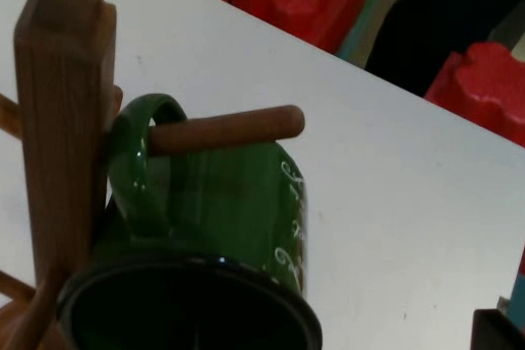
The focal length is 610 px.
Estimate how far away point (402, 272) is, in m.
0.52
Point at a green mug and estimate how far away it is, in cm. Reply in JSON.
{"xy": [201, 239], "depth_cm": 18.7}
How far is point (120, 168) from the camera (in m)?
0.18
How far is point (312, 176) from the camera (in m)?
0.56
